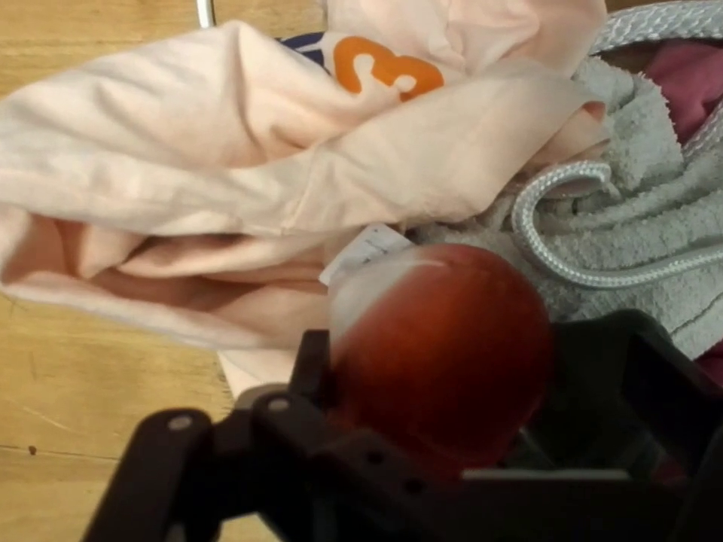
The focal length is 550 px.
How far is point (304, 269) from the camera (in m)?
0.191
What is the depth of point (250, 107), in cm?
17.4
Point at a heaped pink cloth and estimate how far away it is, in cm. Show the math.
Position in the image: (690, 68)
Edges: (655, 57), (717, 103)
Span in pixels = sqrt((717 - 655)**2 + (103 - 57)**2) = 77 px
Real span ~ 3.0 cm
Distance = focal length * real span / span in pixels = 550 * 3.0 / 77 = 21.4 cm
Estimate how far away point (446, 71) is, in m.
0.185
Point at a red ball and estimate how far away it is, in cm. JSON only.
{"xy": [442, 352], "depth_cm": 14.1}
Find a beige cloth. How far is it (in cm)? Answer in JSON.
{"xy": [157, 189], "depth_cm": 13.4}
